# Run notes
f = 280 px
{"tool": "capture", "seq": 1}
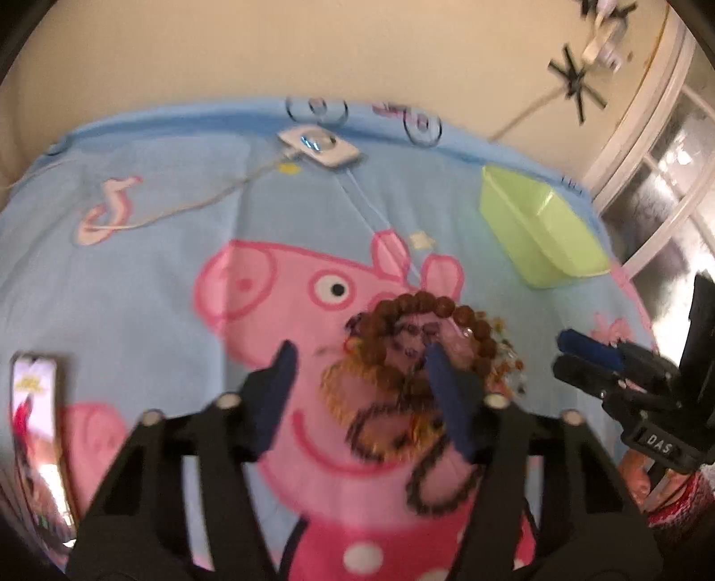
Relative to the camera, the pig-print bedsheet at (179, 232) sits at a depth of 19.5 centimeters.
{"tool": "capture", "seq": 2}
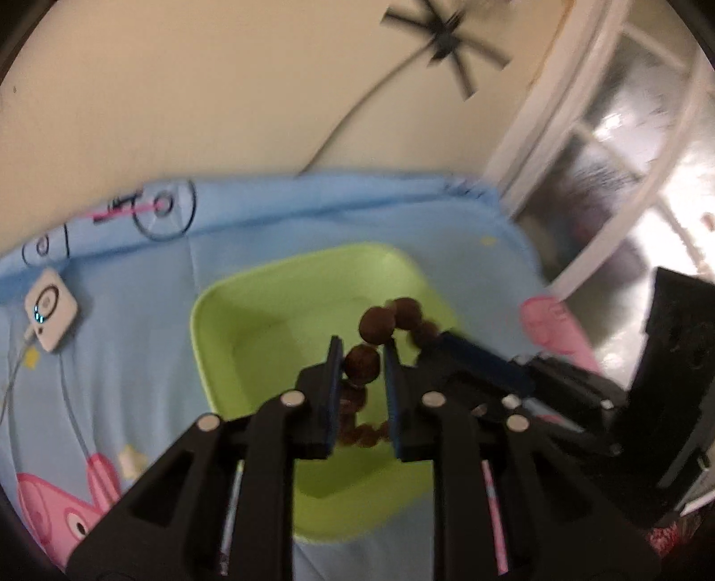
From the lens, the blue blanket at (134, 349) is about 15.9 centimeters away.
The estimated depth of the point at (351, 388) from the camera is 11.9 centimeters.
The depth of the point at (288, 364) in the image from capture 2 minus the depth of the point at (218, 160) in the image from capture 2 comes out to -4.3 centimeters.
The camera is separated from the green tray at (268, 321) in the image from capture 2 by 20.6 centimeters.
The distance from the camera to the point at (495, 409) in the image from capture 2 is 9.5 centimeters.
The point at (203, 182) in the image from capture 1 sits 23.3 centimeters from the camera.
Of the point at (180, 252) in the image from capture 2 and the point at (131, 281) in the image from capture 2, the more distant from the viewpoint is the point at (180, 252) in the image from capture 2.
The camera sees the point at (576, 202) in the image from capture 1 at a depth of 45.5 centimeters.
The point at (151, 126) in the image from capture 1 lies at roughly 24.7 centimeters from the camera.
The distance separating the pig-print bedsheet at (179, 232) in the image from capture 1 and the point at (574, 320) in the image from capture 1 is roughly 42.0 centimeters.
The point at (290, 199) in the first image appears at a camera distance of 24.5 centimeters.
